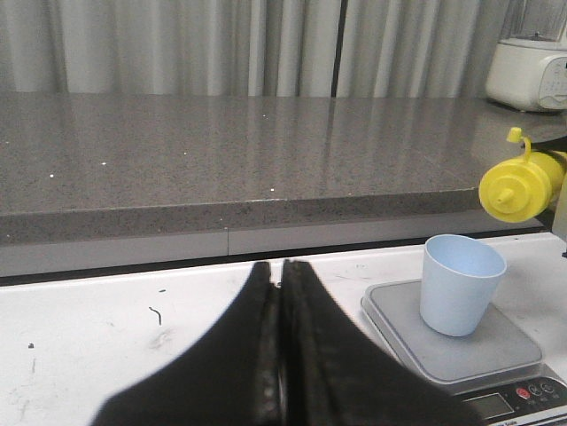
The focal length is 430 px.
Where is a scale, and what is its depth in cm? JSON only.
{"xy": [493, 368], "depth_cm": 41.3}
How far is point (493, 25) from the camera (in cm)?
126.7
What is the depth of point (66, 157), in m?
0.674
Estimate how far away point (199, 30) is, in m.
1.088
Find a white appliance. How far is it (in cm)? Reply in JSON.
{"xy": [526, 80], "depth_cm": 112.6}
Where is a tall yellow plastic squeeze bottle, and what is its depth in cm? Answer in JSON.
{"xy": [518, 188], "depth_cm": 42.7}
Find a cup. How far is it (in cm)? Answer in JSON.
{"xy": [467, 286], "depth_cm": 40.7}
